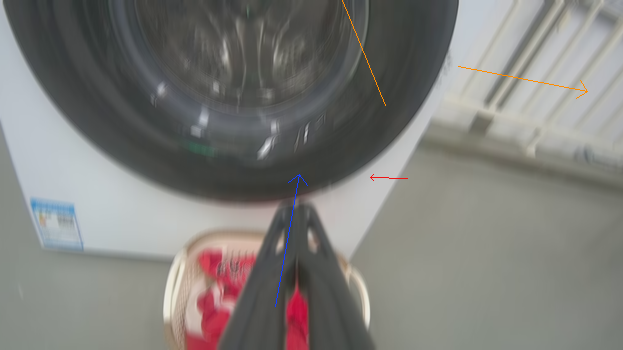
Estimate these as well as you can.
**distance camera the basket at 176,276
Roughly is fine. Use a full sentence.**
The z-distance from the camera to the basket at 176,276 is 41 cm.

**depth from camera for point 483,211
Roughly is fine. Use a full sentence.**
The distance from the camera to point 483,211 is 110 cm.

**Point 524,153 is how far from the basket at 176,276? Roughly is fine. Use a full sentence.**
The straight-line distance between the basket at 176,276 and point 524,153 is 181 cm.

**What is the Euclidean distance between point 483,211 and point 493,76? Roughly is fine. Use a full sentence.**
The segment joining point 483,211 and point 493,76 has a length of 78 cm.

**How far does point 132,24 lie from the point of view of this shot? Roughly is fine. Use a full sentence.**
From the viewpoint of this photo, point 132,24 is 35 cm away.

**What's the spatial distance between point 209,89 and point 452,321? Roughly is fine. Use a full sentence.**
The segment joining point 209,89 and point 452,321 has a length of 67 cm.

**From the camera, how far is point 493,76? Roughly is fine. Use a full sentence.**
Along the camera's viewing axis, point 493,76 is 149 cm out.

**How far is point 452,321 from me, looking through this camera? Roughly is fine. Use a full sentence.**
The depth of point 452,321 is 67 cm.

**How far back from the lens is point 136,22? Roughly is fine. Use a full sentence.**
The range from the camera to point 136,22 is 35 cm.

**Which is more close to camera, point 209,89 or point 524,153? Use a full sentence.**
When point 209,89 and point 524,153 are compared by distance to the camera, the closer is point 209,89.

